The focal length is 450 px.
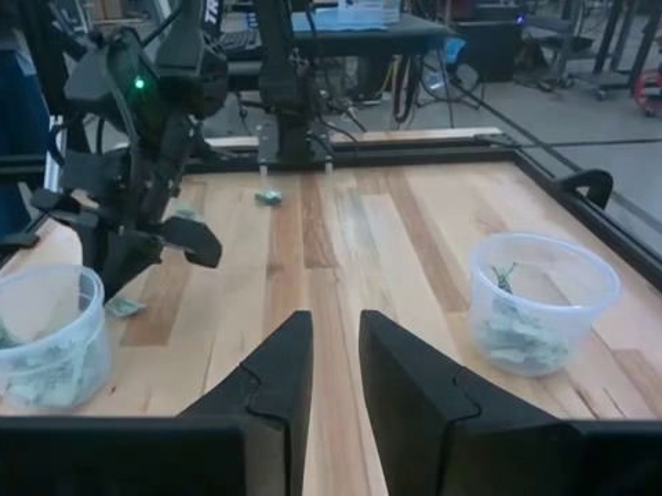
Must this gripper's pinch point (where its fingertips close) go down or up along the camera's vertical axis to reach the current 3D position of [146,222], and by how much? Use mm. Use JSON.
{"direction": "up", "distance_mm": 43}

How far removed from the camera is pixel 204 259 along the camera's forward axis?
424 millimetres

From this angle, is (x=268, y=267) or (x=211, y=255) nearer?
(x=211, y=255)

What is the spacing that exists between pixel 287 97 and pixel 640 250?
49.8cm

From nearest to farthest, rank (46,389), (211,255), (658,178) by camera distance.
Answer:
(46,389)
(211,255)
(658,178)

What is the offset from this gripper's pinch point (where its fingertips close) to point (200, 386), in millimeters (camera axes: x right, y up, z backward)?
(-112, -98, -259)

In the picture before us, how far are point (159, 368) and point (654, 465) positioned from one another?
0.40 m

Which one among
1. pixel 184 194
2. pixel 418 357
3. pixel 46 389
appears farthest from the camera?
pixel 184 194

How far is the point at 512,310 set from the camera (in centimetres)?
35.4

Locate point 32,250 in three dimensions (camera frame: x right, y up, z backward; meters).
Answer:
(-0.385, -0.003, -0.544)

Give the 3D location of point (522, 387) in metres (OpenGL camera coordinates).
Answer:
(0.156, -0.115, -0.379)

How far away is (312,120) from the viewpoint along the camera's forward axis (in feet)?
2.44

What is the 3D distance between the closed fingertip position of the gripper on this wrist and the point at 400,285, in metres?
0.39

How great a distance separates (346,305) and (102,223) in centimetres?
24.8

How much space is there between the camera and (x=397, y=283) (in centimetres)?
49.6

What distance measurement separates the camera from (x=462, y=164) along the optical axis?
2.574 feet

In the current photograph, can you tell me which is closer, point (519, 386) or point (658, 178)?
point (519, 386)

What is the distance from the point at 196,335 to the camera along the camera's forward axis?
0.42m

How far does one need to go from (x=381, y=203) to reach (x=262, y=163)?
216 millimetres

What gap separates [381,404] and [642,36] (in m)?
5.62

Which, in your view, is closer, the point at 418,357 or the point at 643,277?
the point at 418,357

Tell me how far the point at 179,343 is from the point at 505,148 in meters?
0.66

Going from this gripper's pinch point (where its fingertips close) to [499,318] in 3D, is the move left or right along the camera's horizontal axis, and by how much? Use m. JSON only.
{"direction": "right", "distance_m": 0.132}

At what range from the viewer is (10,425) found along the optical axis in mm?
33

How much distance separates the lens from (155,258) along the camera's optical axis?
0.42m

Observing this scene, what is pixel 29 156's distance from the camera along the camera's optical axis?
77.3 centimetres

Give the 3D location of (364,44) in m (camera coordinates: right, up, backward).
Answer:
(0.094, 0.581, -1.290)
